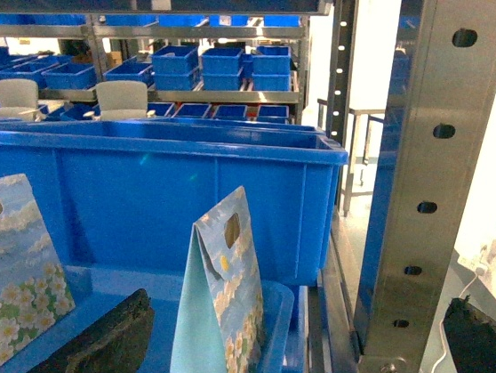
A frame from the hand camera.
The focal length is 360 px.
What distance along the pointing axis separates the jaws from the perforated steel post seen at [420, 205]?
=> ~13.1 cm
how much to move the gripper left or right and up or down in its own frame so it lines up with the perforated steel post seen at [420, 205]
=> 8.8 cm right, then 3.6 cm down
